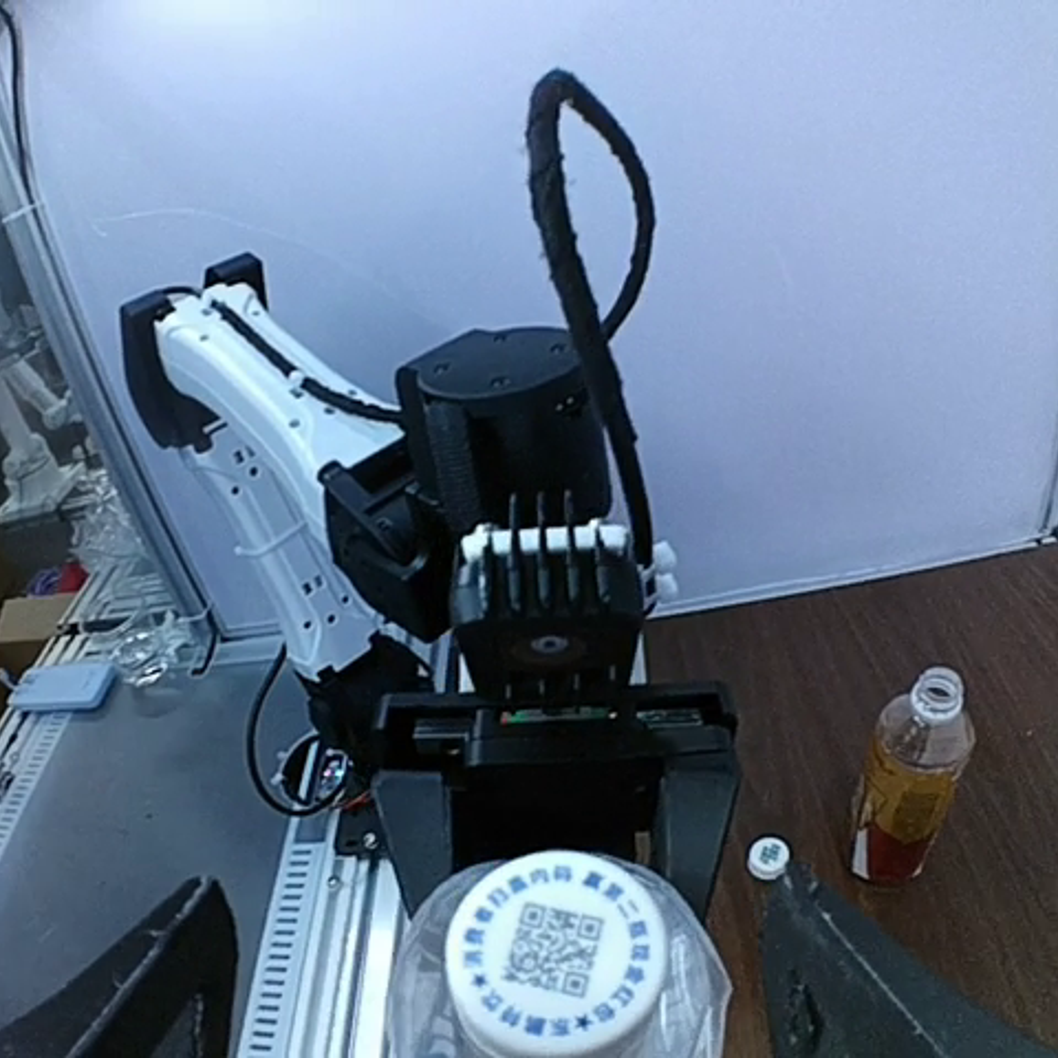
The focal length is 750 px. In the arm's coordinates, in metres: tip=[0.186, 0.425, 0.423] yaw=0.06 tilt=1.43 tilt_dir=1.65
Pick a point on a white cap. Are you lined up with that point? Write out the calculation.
White cap: pixel (556, 942)
Going straight down, the gripper lands at: (499, 925)
Error right in the image ≈ 0.009 m
Error up in the image ≈ -0.007 m
Image right, in the arm's axes = (cos(yaw), sin(yaw)) = (cos(0.06), sin(0.06)) = (0.998, 0.060)
Image up, in the arm's axes = (-sin(yaw), cos(yaw)) = (-0.060, 0.998)
Move = error right * image right + error up * image up = 0.009 * (0.998, 0.060) + (-0.007) * (-0.060, 0.998) = (0.009, -0.006) m
New position = tip + move = (0.186, 0.425) + (0.009, -0.006) = (0.195, 0.419) m
Distance to move = sqrt(0.009^2 + (-0.006)^2) = 0.011 m
Lined up (within 0.02 m)? 0.011 < 0.02, so yes
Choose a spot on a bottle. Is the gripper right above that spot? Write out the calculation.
Bottle: pixel (924, 737)
Going straight down, the gripper lands at: (499, 925)
Error right in the image ≈ 0.209 m
Error up in the image ≈ 0.202 m
Image right, in the arm's axes = (cos(yaw), sin(yaw)) = (cos(0.06), sin(0.06)) = (0.998, 0.060)
Image up, in the arm's axes = (-sin(yaw), cos(yaw)) = (-0.060, 0.998)
Move = error right * image right + error up * image up = 0.209 * (0.998, 0.060) + 0.202 * (-0.060, 0.998) = (0.196, 0.214) m
New position = tip + move = (0.186, 0.425) + (0.196, 0.214) = (0.382, 0.639) m
Distance to move = sqrt(0.196^2 + 0.214^2) = 0.290 m
Lined up (within 0.02 m)? 0.290 >= 0.02, so no
